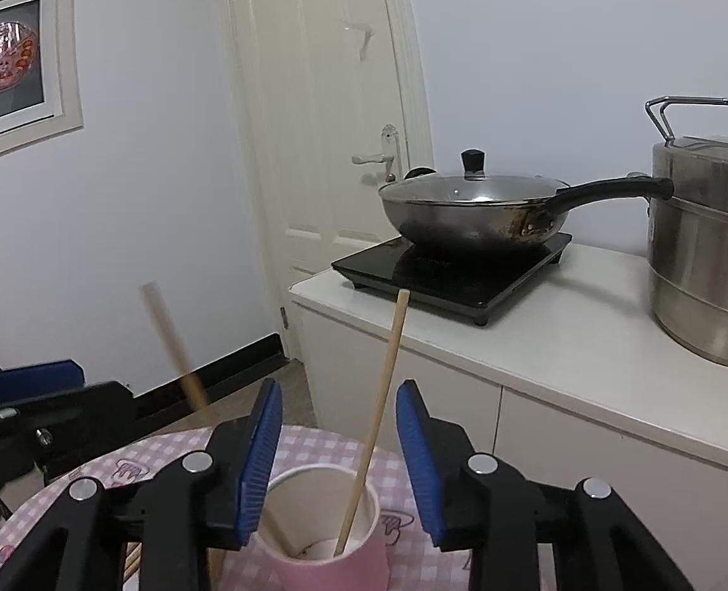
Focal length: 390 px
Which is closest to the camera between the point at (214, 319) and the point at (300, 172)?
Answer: the point at (300, 172)
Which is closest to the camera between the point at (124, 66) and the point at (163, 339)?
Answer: the point at (124, 66)
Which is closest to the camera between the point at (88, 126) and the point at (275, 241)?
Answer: the point at (88, 126)
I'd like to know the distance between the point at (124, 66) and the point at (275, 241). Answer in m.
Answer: 1.01 metres
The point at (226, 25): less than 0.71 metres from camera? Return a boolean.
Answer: false
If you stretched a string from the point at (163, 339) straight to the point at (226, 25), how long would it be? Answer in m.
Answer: 1.40 metres
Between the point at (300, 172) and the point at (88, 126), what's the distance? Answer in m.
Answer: 0.87 metres
